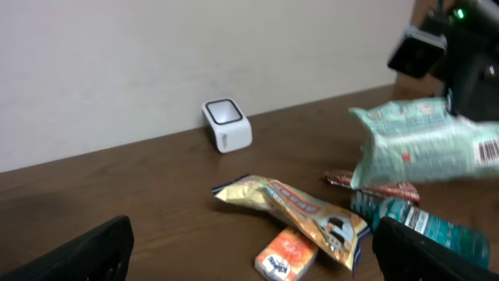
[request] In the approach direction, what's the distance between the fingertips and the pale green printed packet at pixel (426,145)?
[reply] I'd say 4.0 inches.
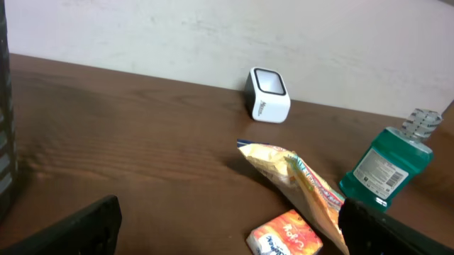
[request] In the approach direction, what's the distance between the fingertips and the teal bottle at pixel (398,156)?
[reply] I'd say 7.7 inches.
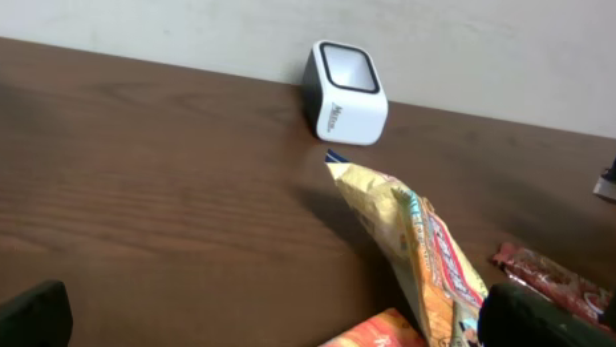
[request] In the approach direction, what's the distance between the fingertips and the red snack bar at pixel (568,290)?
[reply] I'd say 8.7 inches.
